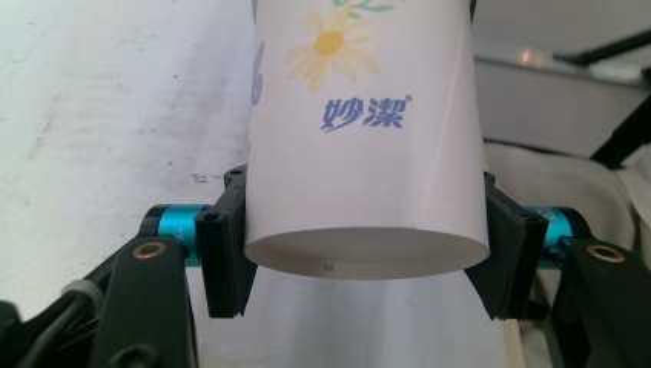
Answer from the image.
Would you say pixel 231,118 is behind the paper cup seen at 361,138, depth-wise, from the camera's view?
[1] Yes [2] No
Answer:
1
